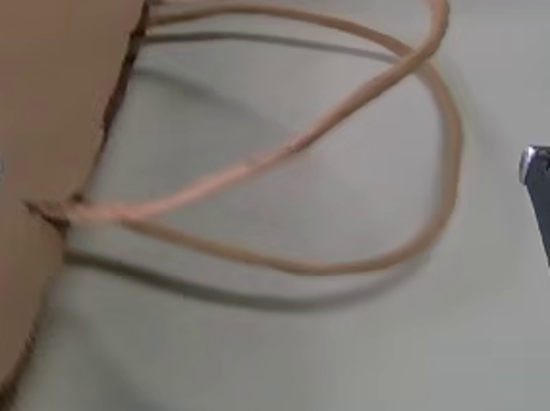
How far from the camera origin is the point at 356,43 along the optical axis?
213 mm

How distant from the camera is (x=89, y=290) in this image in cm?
19.1

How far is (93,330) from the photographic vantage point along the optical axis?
184 millimetres

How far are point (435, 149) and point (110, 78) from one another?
0.291ft

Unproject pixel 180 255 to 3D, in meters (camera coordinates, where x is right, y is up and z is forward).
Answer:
(-0.024, -0.012, 0.189)

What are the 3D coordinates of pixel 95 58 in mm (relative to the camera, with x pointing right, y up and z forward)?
(-51, 42, 209)

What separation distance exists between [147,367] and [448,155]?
0.088m

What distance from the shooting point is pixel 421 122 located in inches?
7.73

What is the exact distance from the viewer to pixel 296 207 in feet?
0.624

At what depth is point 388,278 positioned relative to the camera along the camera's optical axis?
177 mm

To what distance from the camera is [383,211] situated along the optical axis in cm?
18.6

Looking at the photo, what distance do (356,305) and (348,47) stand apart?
0.251 ft

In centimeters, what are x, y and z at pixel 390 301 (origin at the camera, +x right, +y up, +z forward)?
(2.5, -2.1, 17.4)

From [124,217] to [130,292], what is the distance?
2.1 cm

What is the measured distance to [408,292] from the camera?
0.174 metres

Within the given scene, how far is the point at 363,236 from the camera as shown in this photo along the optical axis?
0.183m
